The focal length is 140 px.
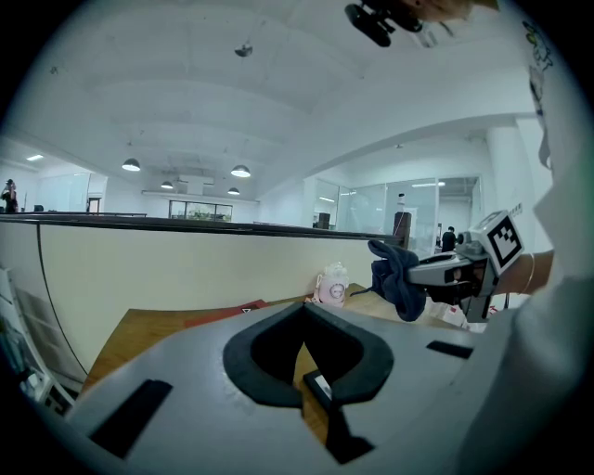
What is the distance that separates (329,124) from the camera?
7.007 ft

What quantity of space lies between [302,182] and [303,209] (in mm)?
710

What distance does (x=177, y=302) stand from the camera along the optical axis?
33.4 cm

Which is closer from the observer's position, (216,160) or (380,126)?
(380,126)

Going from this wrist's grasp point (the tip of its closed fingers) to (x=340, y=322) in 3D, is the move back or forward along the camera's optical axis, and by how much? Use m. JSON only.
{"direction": "back", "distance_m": 0.039}

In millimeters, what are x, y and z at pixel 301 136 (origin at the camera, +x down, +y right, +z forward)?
(-2319, 36, 2910)

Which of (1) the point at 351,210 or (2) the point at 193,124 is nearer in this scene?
(2) the point at 193,124

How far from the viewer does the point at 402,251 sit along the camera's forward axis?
7.80 inches

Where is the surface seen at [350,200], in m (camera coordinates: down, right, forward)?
(-1.055, 1.564, 4.118)

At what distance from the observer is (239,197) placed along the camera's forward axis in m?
5.271

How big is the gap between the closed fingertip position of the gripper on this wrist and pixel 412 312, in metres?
0.180

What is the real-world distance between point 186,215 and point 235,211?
6.393 ft

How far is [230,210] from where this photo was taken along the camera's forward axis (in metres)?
5.117

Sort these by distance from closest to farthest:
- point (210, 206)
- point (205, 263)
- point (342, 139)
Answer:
point (205, 263) < point (342, 139) < point (210, 206)

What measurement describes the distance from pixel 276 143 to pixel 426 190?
402.0 centimetres

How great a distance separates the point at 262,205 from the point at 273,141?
8.059 ft

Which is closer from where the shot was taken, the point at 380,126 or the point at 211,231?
the point at 211,231

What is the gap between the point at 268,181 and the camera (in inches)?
178.92

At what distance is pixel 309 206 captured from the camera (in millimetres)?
3369

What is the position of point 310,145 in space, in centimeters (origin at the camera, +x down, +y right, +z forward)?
(-187.9, 22.6, 263.0)

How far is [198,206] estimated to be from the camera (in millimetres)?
4650

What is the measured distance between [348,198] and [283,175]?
6.926ft

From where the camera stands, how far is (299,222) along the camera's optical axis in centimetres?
354.2

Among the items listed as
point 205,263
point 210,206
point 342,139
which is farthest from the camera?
point 210,206

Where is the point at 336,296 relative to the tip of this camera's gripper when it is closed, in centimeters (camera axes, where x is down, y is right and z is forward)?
(17.2, 12.6, 36.9)

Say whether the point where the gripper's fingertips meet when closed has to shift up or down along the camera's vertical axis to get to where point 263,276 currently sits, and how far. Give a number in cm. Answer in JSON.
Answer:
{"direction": "down", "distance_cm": 9.6}

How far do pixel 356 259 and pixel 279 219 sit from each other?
374.5cm
